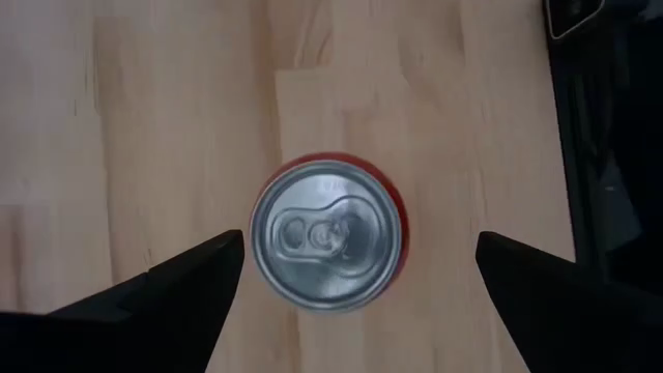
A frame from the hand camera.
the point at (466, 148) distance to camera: 24.0 centimeters
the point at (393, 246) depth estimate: 12.0 centimeters
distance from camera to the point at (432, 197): 24.0 centimeters
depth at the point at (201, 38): 25.5 centimeters
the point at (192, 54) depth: 25.5 centimeters
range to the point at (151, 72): 25.7 centimeters
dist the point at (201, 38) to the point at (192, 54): 1.4 centimeters
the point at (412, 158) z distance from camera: 24.2 centimeters
